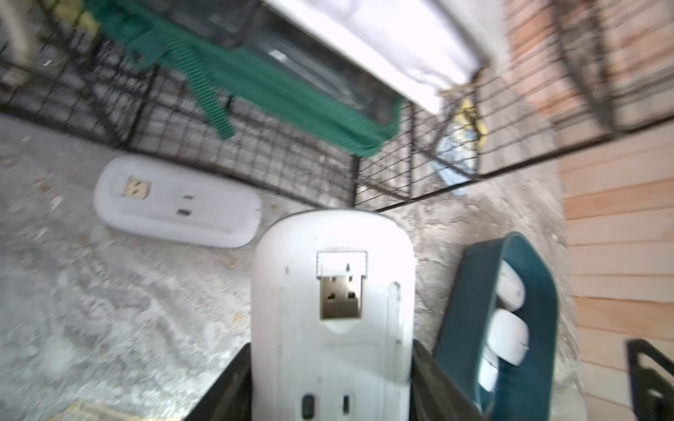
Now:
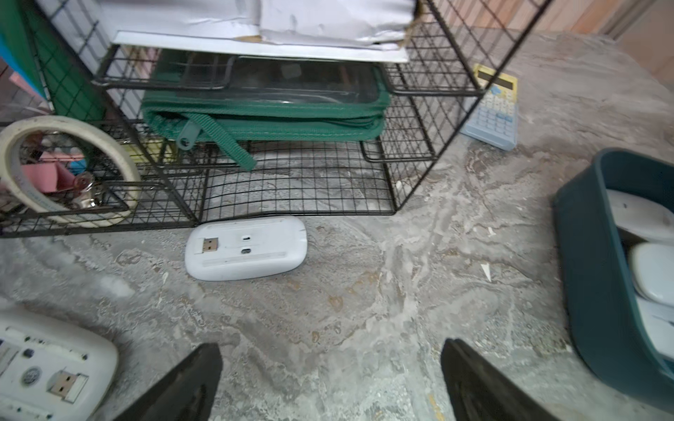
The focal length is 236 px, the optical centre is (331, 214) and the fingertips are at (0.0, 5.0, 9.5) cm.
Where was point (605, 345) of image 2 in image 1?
[451, 371]
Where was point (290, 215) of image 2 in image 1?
[247, 185]
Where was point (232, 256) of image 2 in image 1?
[165, 213]
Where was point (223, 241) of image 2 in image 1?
[156, 189]
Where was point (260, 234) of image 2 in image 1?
[207, 198]
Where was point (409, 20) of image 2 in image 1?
[463, 81]
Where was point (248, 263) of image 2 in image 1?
[183, 227]
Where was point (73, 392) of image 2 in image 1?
out of view
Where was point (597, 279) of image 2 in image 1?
[467, 325]
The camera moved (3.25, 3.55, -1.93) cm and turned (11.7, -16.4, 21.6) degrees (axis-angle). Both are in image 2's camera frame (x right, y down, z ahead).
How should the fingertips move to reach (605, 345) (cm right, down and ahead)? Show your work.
Same point in image 1: (451, 371)
Lens distortion: small, but non-square pixels can throw off triangulation
Depth by eye ≈ 19.8 cm
Right of the camera ≈ 23.0 cm
Down from the camera ≈ 10.2 cm
From the fingertips = (right, down, depth) - fingertips = (23.0, 10.2, 19.8) - (0.0, 5.0, 9.5) = (23.0, 5.2, 10.3) cm
Would closing now pinch that exact spot? no
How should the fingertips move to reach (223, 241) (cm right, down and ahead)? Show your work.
Same point in image 1: (156, 189)
Lens distortion: small, but non-square pixels can throw off triangulation
Depth by eye ≈ 21.2 cm
Right of the camera ≈ -9.7 cm
Down from the camera ≈ 2.2 cm
From the fingertips = (right, down, depth) - fingertips = (-9.7, 2.2, 21.2) - (0.0, 5.0, 9.5) = (-9.7, -2.8, 11.7) cm
Would closing now pinch that exact spot? no
